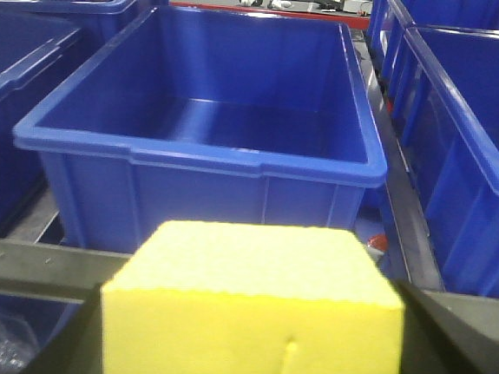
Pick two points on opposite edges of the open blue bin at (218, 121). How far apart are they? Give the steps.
Physical size ≈ 39.2 cm
Edges: (14, 142), (369, 106)
Apparent size = √((369 - 14)² + (142 - 106)²) = 357 px
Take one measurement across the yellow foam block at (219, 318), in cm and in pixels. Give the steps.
Physical size ≈ 5.4 cm
Edges: (102, 318), (403, 318)
Apparent size = 403 - 102 = 301 px
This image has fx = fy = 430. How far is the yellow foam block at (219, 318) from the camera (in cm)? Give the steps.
Depth = focal length · physical size / apparent size = 430 · 5.4 / 301 = 7.7 cm
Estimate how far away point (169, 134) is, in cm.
76.1
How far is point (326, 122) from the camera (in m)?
0.771
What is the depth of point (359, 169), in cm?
41.3
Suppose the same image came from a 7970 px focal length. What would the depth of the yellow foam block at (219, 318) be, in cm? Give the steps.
Depth = focal length · physical size / apparent size = 7970 · 5.4 / 301 = 143.0 cm
